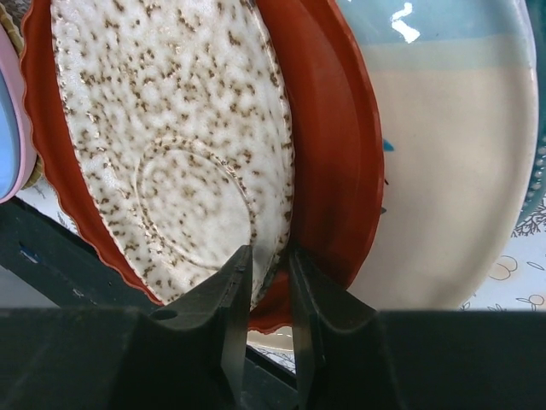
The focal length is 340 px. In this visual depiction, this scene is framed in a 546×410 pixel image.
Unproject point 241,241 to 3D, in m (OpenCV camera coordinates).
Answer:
(-0.014, 0.015, 0.153)

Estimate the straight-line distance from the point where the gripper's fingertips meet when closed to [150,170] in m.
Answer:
0.068

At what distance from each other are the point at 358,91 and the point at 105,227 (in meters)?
0.148

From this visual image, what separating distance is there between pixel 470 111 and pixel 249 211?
0.087m

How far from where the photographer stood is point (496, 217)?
0.106m

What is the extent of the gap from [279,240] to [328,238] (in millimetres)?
22

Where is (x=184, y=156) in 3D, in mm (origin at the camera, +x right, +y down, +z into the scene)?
(-38, -23, 145)

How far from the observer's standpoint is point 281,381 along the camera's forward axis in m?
0.282

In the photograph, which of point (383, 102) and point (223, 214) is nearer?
point (383, 102)

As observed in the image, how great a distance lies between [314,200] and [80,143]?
0.118 m

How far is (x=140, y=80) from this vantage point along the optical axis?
13.6 centimetres

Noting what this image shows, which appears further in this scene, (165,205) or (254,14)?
(165,205)

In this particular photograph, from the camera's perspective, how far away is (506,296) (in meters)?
0.173

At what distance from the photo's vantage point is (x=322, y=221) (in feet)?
0.385

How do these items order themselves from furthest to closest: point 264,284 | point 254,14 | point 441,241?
point 264,284 → point 441,241 → point 254,14

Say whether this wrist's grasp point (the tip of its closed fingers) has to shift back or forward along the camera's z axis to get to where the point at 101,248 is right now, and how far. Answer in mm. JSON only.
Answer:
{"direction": "forward", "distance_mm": 31}

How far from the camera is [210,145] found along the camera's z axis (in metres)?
0.137

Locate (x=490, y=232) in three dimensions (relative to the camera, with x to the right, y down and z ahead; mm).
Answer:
(71, 8, 108)

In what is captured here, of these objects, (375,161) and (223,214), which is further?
(223,214)

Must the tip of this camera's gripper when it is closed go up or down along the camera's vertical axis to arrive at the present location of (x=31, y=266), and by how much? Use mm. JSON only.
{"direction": "down", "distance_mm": 51}

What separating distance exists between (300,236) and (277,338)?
0.071 metres

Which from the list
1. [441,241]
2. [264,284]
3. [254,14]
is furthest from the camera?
[264,284]

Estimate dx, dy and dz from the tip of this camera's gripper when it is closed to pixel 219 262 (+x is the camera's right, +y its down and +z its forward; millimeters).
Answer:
(-25, 8, 18)

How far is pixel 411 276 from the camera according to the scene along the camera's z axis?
0.129m

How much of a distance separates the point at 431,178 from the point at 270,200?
59 millimetres

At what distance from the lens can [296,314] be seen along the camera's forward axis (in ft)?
0.336

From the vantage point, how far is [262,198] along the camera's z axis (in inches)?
5.37
